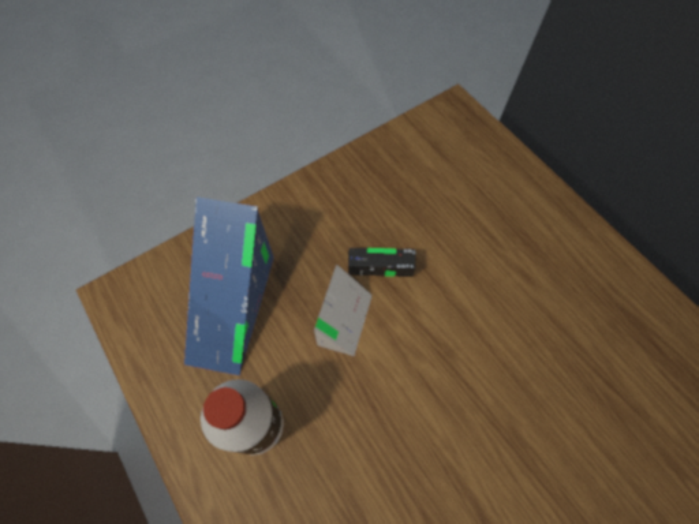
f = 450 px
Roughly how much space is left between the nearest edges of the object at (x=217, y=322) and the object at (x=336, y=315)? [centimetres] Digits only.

7.4

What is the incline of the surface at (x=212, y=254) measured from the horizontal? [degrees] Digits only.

38

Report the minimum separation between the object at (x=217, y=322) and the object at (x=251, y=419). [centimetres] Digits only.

2.5

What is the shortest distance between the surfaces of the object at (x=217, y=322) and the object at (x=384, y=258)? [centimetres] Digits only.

8.9

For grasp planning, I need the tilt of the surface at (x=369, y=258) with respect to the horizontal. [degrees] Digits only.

2

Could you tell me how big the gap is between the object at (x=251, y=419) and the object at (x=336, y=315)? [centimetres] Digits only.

7.4

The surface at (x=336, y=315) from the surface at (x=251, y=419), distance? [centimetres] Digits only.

14.5

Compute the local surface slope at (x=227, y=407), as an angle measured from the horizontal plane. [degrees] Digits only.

0

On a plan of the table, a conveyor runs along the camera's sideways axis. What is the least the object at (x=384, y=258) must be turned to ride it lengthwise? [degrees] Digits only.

2

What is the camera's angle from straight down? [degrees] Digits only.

25

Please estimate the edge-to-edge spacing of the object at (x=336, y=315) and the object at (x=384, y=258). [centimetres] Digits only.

1.6

